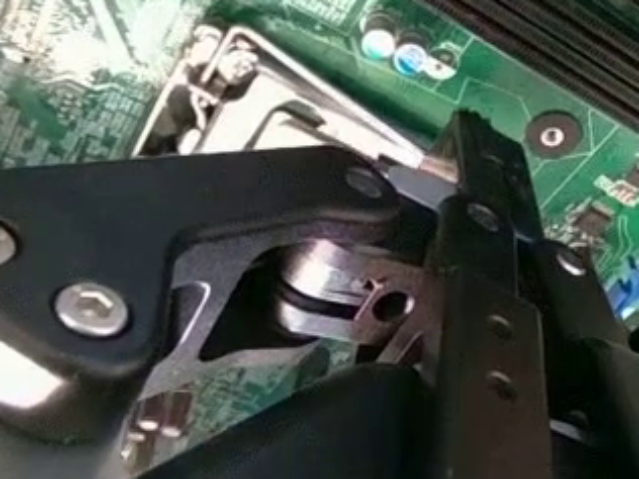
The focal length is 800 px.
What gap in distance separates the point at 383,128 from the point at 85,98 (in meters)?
0.06

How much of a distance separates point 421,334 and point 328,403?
0.067 feet

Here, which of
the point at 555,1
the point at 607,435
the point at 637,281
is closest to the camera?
the point at 607,435

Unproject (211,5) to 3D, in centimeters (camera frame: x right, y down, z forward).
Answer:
(-2.1, -4.5, 15.6)

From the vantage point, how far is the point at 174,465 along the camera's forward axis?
7.1cm

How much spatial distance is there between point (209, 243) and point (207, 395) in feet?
0.49

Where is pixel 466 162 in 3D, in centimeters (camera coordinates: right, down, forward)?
(2.5, -1.3, 13.7)

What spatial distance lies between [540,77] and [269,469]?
11.1 centimetres

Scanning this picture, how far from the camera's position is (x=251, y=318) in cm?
11.4

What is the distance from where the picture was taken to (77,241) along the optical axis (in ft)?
0.27

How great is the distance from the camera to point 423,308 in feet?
0.34

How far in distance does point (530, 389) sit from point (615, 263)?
0.373ft

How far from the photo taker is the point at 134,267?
83 mm

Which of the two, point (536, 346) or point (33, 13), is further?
point (33, 13)

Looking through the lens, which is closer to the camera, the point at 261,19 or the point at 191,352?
the point at 191,352

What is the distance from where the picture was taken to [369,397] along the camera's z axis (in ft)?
0.28

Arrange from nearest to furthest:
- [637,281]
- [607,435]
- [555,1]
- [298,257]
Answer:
[607,435]
[298,257]
[555,1]
[637,281]

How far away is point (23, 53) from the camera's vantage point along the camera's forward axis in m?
0.17

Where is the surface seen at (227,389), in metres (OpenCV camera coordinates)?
(-0.025, 0.042, 0.233)

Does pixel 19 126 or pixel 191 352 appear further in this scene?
pixel 19 126

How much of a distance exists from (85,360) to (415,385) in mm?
36

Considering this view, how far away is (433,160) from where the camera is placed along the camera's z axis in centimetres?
14.8

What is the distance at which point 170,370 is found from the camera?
10.0 cm
